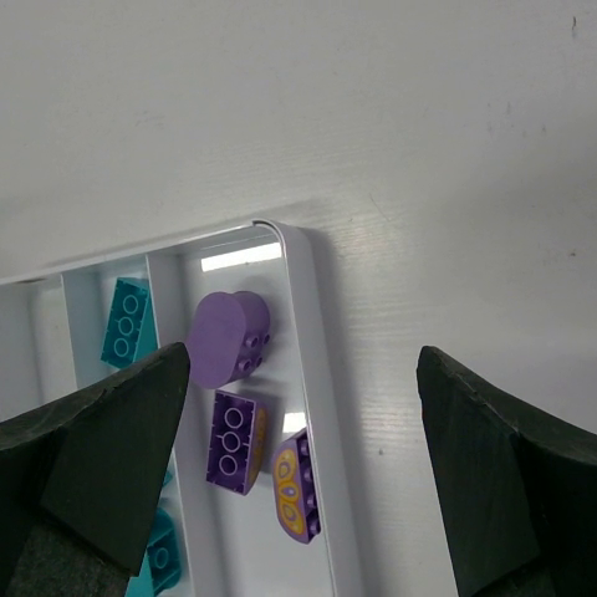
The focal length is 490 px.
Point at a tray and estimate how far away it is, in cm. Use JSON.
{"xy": [44, 317], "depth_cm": 40.8}
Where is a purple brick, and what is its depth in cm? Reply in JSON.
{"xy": [240, 417], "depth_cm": 32.6}
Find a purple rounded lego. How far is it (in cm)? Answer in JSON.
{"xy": [296, 498], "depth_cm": 29.0}
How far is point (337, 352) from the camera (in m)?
0.316
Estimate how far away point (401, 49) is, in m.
0.296
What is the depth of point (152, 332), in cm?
34.5
